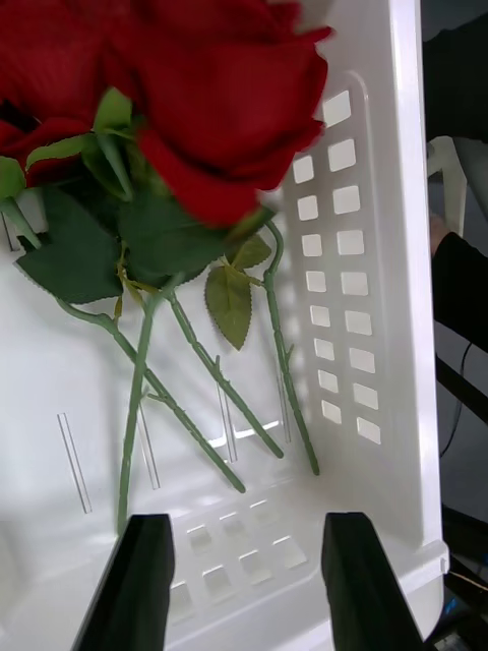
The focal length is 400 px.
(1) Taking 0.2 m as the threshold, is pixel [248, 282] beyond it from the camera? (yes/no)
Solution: yes
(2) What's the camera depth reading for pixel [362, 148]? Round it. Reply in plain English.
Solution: Depth: 0.21 m.
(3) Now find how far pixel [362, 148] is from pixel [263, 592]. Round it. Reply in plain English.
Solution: Close to 0.26 m.
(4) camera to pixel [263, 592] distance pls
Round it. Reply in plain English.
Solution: It's 0.24 m away.
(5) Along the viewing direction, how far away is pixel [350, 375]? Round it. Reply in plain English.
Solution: Looks like 0.27 m.
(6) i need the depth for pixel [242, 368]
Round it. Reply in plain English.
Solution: I'd say 0.29 m.
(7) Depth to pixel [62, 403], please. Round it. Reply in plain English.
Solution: 0.25 m from the camera.
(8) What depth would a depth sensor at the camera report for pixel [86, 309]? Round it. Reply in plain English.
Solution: 0.25 m.
